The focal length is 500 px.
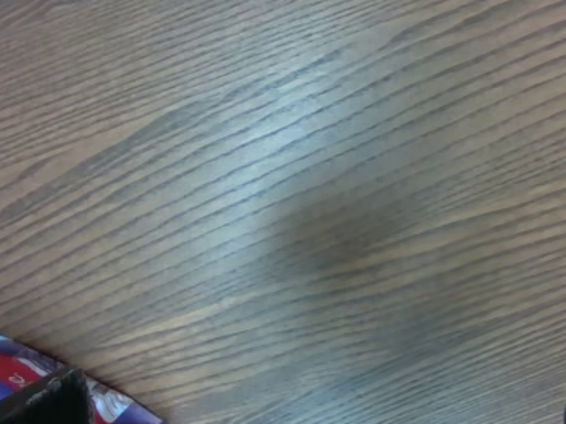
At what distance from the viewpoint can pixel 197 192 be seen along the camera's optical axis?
12.13 inches

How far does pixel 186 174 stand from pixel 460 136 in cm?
16.8

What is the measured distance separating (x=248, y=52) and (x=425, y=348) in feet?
0.698

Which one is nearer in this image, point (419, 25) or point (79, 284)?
point (419, 25)

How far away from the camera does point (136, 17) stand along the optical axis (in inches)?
11.92

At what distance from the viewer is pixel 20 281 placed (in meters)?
0.322

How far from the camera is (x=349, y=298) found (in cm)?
30.6

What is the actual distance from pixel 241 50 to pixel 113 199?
0.393 feet

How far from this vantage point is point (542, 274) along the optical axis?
0.294m

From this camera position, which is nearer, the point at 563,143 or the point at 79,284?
the point at 563,143

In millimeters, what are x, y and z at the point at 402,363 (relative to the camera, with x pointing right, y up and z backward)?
(76, -96, -306)

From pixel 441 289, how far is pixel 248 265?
121mm

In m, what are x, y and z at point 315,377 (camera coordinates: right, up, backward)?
(0.021, -0.105, -0.311)

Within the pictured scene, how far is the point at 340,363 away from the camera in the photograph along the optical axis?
309 mm

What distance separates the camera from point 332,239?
0.996 ft

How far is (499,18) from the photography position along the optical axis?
28.5 centimetres

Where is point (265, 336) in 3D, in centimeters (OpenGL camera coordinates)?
(-1.0, -7.8, -31.2)

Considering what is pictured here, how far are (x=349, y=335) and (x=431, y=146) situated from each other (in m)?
0.128

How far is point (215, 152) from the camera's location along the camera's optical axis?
0.305m

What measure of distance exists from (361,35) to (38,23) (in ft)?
0.635
